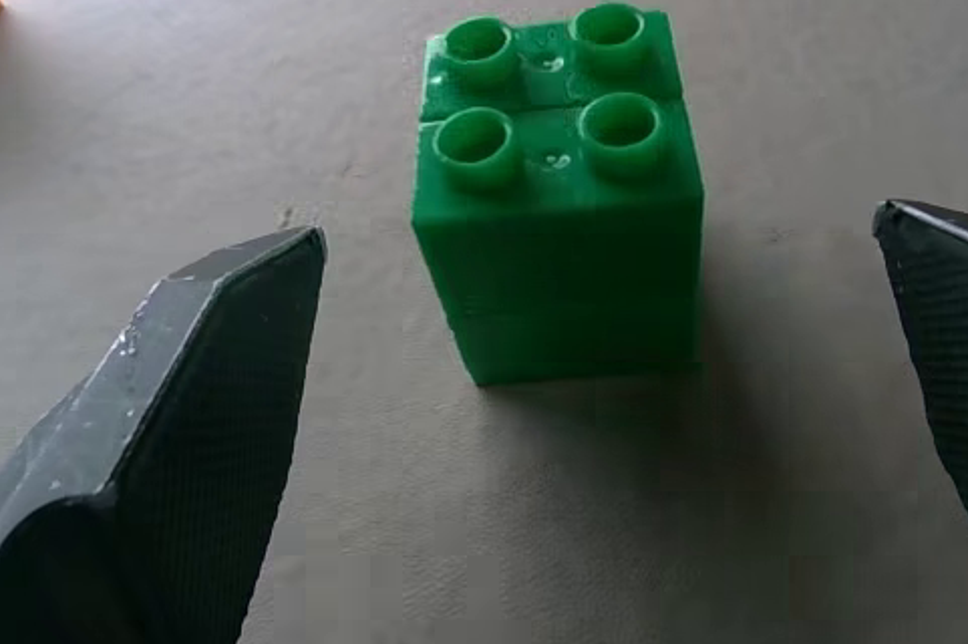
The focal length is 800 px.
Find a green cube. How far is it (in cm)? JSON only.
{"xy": [556, 194], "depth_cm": 9.2}
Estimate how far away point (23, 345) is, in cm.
14.2
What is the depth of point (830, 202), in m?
0.131
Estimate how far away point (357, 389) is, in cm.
12.2
